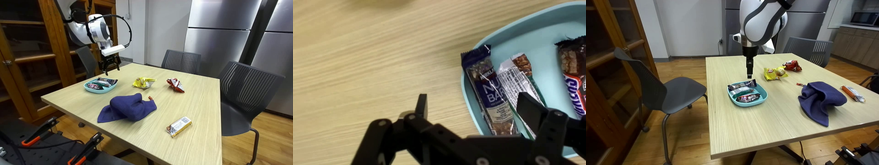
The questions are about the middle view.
Operator: what depth is the dark blue nut bar @ 491,91 at
Robot: 21.0 cm.
Operator: camera to the point at 502,120 distance pls
Robot: 21.7 cm.
Operator: Is it the point at 578,33 or the point at 301,152 that's farther from the camera?
Robot: The point at 301,152.
Operator: Tell me whether the point at 440,9 is closer to the camera than the point at 447,111. Return a boolean.
Robot: True
Operator: Distance of the point at 339,152 from the lens?
Robot: 33.1 cm.
Operator: Give me the direct distance from the dark blue nut bar @ 491,91 to the point at 440,9.
Robot: 12.7 cm.
